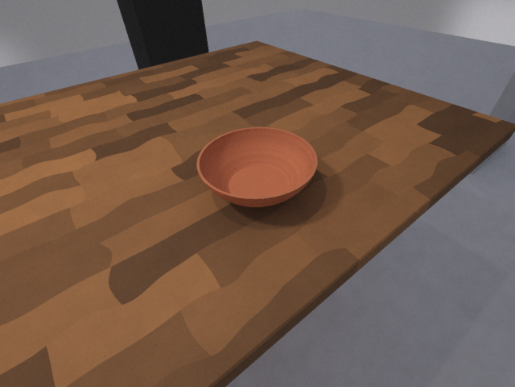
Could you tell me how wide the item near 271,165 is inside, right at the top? approximately 15.0 cm
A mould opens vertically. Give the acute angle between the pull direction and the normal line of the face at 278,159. approximately 44 deg
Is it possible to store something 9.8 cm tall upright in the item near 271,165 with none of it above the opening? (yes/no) no
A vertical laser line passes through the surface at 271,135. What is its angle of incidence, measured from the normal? approximately 67 deg
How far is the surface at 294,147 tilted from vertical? approximately 29 deg
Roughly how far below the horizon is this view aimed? approximately 43 deg
